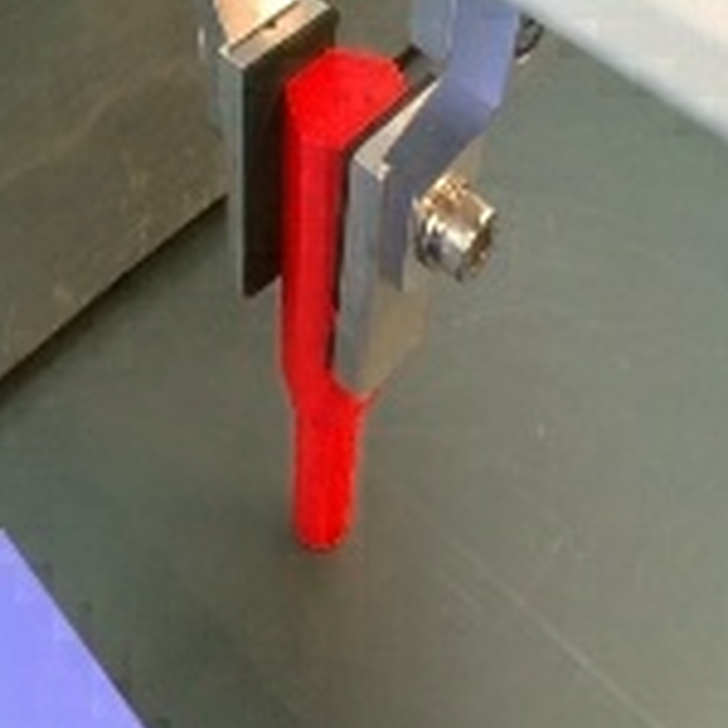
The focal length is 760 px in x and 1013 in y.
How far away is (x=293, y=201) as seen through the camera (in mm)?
141

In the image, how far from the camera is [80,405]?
8.76 inches

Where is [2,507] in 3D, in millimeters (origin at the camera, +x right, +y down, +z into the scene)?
(-101, 30, 201)

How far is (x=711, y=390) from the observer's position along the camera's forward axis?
241 millimetres

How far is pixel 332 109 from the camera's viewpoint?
0.137 meters

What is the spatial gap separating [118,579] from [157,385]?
5.3 cm

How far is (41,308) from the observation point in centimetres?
22.4

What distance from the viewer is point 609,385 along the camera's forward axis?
0.240 meters

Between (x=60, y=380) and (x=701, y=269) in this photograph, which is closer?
(x=60, y=380)

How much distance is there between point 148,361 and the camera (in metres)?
0.233

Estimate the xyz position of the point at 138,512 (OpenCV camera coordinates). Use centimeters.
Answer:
(-6.3, 3.1, 20.4)

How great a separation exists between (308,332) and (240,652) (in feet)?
0.223

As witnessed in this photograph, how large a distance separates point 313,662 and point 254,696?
1.6 centimetres

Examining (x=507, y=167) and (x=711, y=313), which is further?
(x=507, y=167)

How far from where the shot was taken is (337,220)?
136mm

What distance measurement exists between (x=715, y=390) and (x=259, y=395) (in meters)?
0.137

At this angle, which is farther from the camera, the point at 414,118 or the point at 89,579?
the point at 89,579

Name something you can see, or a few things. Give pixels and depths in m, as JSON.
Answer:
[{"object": "red peg", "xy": [322, 414], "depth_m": 0.176}]
